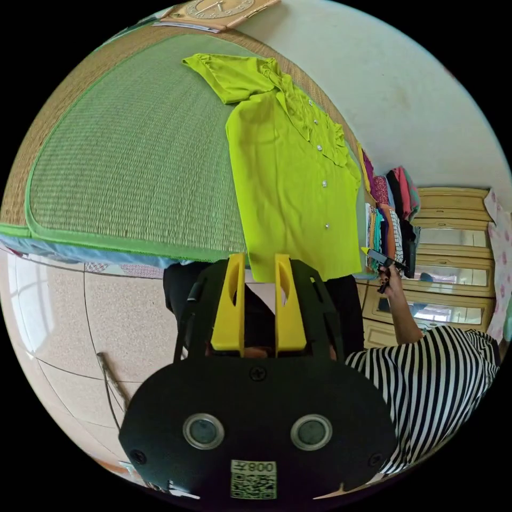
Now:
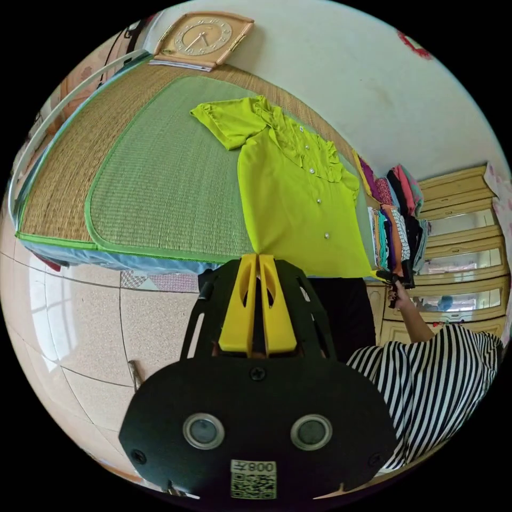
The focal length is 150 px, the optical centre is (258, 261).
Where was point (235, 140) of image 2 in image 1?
[235, 94]
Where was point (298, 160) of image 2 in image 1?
[305, 133]
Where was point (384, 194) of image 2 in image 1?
[381, 193]
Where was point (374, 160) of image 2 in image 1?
[377, 157]
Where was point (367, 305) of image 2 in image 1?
[357, 309]
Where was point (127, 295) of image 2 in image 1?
[91, 280]
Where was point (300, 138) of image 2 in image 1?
[309, 111]
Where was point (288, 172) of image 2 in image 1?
[293, 144]
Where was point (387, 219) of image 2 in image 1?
[384, 219]
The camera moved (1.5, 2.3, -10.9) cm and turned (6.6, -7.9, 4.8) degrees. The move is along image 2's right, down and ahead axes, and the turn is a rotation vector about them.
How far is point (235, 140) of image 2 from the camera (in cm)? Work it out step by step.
Same point in image 1: (235, 94)
Lens distortion: too large to triangulate
Depth ≈ 34.5 cm
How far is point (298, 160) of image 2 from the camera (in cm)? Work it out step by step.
Same point in image 1: (305, 133)
Lens distortion: too large to triangulate
Depth ≈ 48.6 cm
